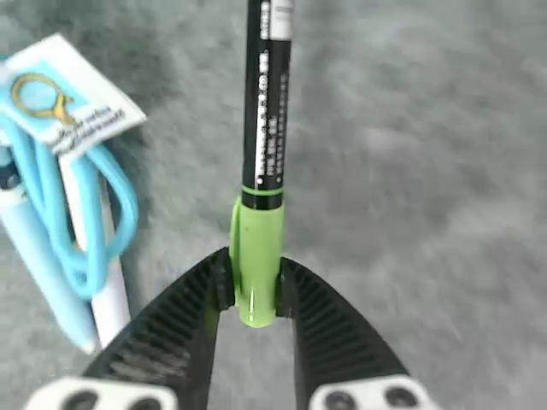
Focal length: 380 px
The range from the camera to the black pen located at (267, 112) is 98mm.
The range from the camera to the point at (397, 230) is 144mm.
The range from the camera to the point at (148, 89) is 124mm.
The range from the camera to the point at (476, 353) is 169mm.
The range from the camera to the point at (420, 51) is 118mm.
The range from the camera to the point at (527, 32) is 115mm.
